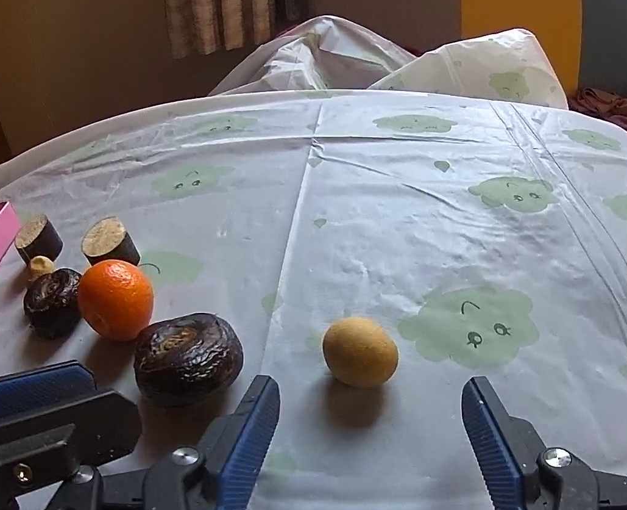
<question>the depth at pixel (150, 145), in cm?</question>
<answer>roughly 33.7 cm</answer>
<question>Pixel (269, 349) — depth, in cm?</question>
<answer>roughly 15.8 cm</answer>
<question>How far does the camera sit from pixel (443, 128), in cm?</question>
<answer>roughly 30.0 cm</answer>
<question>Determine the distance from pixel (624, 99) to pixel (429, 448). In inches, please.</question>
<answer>roughly 46.2 in</answer>
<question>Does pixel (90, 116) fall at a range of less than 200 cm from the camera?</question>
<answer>yep</answer>
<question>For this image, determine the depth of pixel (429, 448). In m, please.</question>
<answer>roughly 0.117 m</answer>
